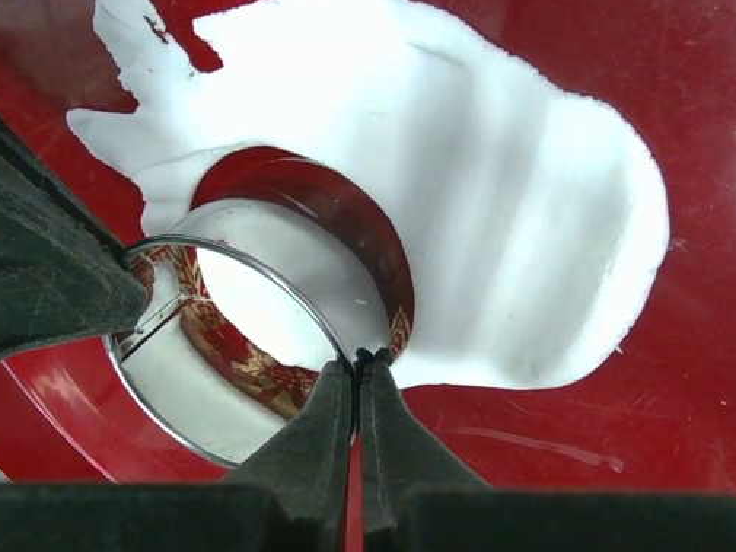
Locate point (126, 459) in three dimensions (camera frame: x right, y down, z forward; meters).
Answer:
(-0.096, 0.073, 0.247)

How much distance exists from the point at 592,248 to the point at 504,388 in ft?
0.142

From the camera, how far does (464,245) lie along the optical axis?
0.141 m

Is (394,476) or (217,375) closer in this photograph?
(394,476)

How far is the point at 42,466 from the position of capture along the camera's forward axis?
240 millimetres

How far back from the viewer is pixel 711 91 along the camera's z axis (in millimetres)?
111

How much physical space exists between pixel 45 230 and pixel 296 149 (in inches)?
2.27

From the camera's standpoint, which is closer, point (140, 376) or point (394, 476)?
point (394, 476)

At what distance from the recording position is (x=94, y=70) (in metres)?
0.159

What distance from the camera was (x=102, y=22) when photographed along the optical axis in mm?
151

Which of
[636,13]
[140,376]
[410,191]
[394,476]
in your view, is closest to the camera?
[394,476]

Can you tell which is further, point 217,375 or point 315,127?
point 217,375

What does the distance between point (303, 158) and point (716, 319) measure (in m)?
0.097

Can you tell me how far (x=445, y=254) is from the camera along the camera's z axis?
0.473 feet

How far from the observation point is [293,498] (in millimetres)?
71

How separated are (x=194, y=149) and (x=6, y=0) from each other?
59 millimetres

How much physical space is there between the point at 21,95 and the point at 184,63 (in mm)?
56

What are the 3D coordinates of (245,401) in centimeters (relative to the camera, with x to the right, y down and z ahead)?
(-3.4, 3.5, 17.3)

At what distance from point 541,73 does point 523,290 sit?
46 mm

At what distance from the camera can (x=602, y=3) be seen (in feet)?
0.362

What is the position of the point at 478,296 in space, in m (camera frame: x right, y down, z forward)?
(0.025, 0.005, 0.146)

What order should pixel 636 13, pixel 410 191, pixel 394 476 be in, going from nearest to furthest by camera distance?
pixel 394 476
pixel 636 13
pixel 410 191

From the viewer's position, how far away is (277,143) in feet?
0.490
